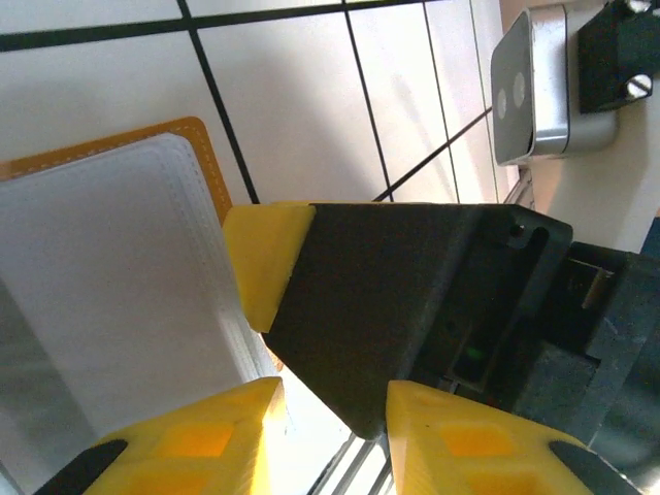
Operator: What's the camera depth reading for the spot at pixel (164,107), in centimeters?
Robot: About 13.1 centimetres from the camera.
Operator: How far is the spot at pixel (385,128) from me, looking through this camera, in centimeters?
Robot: The camera is 23.9 centimetres from the spot at pixel (385,128).
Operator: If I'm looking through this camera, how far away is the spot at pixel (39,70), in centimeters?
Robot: It's about 10.4 centimetres away.
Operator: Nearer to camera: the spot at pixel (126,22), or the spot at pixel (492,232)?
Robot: The closer one is the spot at pixel (492,232).
